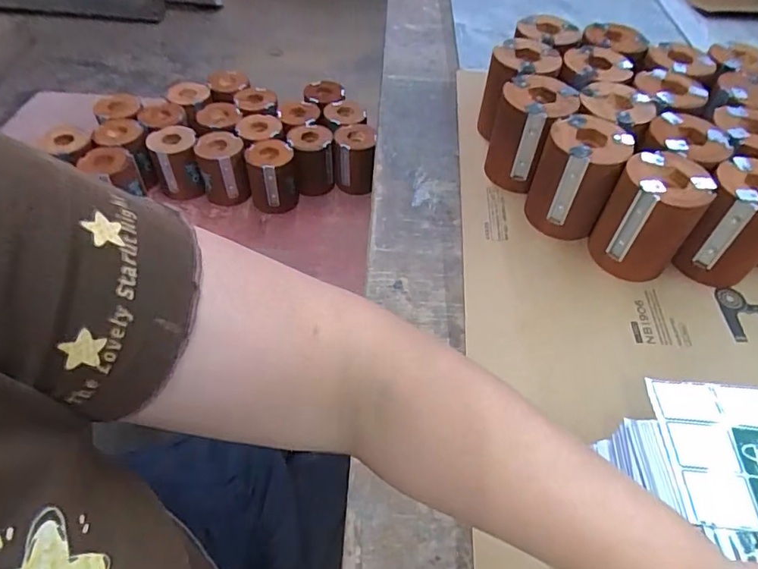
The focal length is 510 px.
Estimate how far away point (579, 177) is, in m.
0.485
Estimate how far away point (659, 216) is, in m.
0.455
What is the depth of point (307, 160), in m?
0.868
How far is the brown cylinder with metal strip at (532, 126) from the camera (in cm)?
57.1
